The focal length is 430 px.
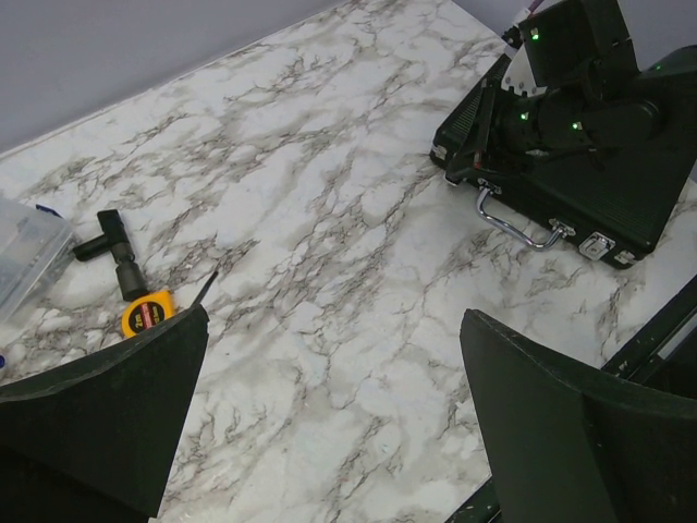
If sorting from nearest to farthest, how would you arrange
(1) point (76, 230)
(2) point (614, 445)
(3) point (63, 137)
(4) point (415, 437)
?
(2) point (614, 445)
(4) point (415, 437)
(1) point (76, 230)
(3) point (63, 137)

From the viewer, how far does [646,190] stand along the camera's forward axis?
1.702ft

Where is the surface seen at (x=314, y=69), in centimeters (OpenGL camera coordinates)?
(-6.0, 32.0, -68.8)

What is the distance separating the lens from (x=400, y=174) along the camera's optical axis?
0.60 m

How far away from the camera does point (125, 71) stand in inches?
24.64

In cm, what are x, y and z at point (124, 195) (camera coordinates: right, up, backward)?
(-30.6, 9.6, -57.1)

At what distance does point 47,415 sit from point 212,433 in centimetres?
41.2

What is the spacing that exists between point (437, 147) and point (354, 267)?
0.655ft

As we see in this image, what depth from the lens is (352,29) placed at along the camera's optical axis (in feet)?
2.40

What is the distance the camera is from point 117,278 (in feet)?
1.70

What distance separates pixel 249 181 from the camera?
1.926ft

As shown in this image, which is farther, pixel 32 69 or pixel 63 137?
pixel 63 137

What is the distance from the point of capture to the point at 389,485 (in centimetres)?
42.8

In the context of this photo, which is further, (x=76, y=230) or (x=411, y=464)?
(x=76, y=230)

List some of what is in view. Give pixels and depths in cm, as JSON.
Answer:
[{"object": "tape measure", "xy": [147, 314], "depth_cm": 47.8}, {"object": "latches", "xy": [596, 246], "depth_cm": 52.0}]

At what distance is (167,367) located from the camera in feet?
0.39

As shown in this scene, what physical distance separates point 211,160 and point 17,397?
0.57 meters

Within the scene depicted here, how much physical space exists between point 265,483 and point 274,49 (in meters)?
0.65
